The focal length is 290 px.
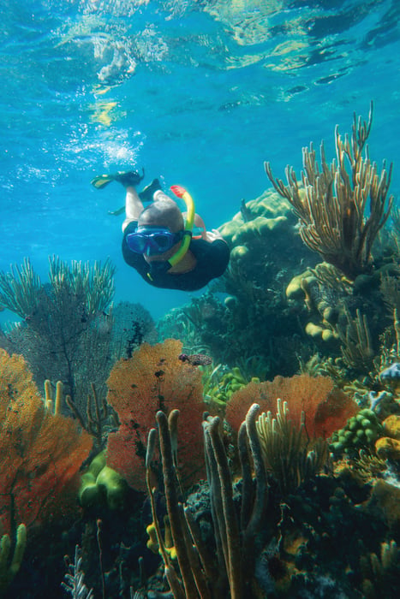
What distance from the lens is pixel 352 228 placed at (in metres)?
4.20

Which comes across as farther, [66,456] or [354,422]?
[66,456]

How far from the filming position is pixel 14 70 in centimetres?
1161

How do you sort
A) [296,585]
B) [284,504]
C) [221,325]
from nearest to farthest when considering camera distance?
1. [296,585]
2. [284,504]
3. [221,325]

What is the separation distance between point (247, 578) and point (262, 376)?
12.0 feet

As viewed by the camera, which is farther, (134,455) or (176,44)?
(176,44)

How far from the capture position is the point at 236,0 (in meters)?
11.0

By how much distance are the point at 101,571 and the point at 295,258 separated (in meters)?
6.69

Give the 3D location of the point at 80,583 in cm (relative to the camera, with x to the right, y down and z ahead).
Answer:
(-82, 194, 201)

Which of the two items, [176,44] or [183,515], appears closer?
[183,515]

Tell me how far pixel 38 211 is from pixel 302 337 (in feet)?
89.9

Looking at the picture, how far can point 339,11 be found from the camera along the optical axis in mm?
12414

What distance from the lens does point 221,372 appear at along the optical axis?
604 cm

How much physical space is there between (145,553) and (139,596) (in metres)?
0.48

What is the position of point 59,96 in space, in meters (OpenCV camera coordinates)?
(-6.42, -9.30, 13.47)

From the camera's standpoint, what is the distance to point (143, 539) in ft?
8.73

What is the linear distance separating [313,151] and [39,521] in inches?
226

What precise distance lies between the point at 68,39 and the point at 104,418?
13589mm

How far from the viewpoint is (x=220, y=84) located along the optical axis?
15930mm

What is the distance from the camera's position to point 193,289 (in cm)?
581

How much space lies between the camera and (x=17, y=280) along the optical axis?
315 inches

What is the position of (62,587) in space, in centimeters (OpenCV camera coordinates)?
(-122, 254, 260)

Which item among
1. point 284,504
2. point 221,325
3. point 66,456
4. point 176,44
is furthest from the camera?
point 176,44
